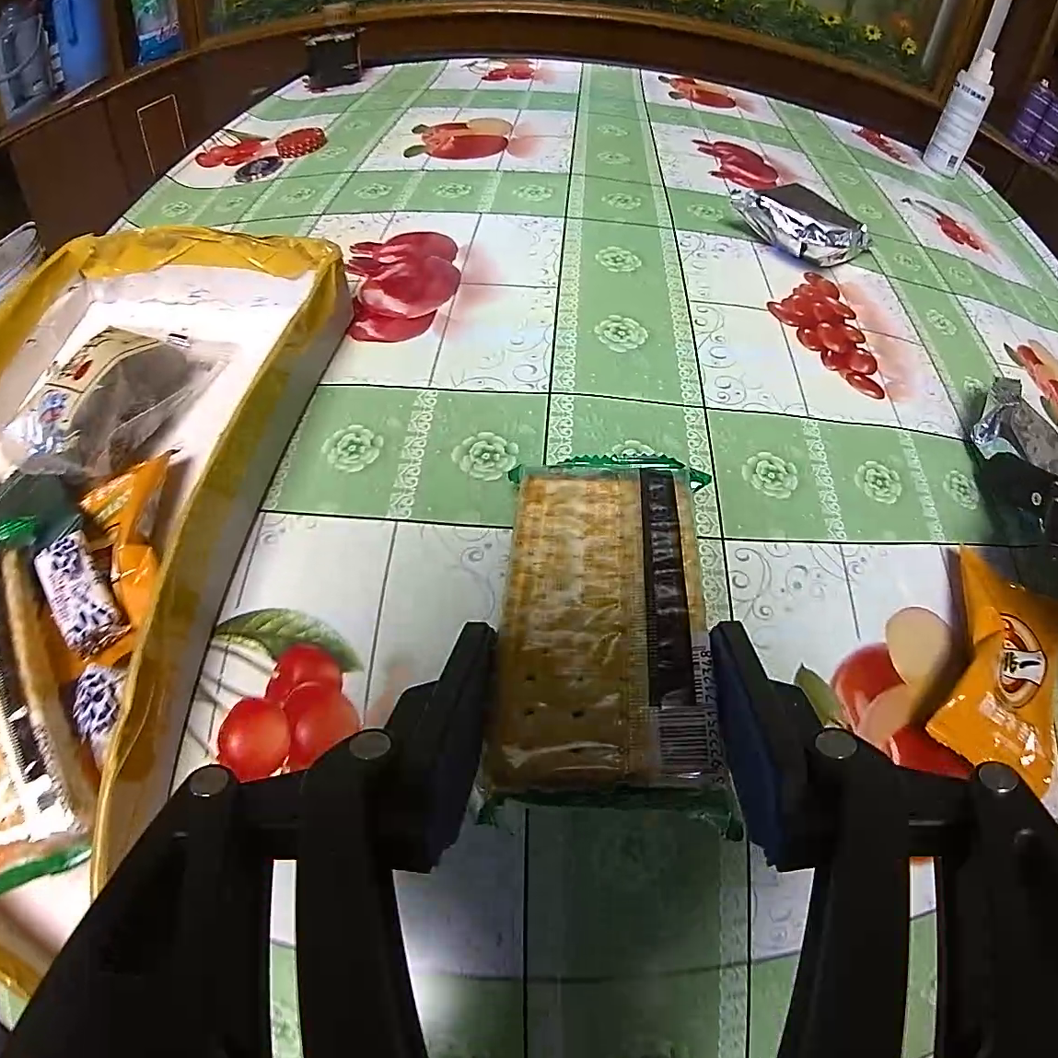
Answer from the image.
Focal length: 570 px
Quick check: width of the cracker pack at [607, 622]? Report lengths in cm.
4.4 cm or so.
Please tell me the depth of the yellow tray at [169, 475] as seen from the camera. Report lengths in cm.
Close to 16.8 cm.
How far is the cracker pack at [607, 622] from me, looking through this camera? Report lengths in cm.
Roughly 11.7 cm from the viewpoint.
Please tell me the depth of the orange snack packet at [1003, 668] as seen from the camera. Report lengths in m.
Depth: 0.154 m.
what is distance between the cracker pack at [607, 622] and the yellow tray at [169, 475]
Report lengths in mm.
roughly 173 mm
